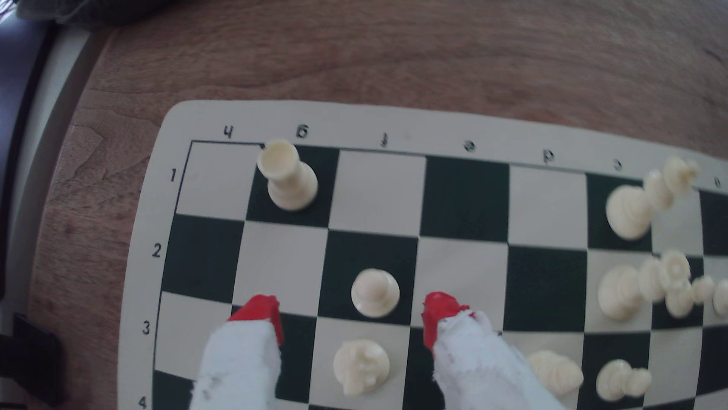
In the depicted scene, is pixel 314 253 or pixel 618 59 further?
pixel 618 59

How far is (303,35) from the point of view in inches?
8.96

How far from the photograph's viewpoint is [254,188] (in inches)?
7.95

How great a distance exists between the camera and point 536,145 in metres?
0.20

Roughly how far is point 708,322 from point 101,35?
0.41 meters

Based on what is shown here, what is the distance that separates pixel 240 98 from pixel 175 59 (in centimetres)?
5.7

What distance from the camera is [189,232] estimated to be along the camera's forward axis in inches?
7.76

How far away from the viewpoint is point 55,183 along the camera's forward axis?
0.690ft

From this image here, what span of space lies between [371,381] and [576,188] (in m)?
0.12

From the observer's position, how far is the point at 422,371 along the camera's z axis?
0.18 m

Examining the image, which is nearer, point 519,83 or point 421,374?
point 421,374

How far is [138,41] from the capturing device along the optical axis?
236 millimetres

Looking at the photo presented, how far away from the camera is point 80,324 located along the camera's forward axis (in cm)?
18.5

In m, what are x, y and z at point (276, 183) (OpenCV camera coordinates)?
(-0.040, -0.012, 0.176)

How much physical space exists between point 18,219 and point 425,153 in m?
0.26

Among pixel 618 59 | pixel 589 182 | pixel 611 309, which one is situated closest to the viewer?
pixel 611 309

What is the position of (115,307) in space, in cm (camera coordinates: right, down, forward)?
(-13.0, 4.5, 18.8)

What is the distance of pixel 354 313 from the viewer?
184mm

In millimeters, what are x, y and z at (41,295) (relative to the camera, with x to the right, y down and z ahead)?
(-194, 46, 191)

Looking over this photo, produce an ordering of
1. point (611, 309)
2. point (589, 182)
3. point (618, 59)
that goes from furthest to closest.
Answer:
point (618, 59)
point (589, 182)
point (611, 309)

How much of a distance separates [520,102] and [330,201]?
101 mm

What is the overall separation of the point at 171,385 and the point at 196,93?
14.7 cm
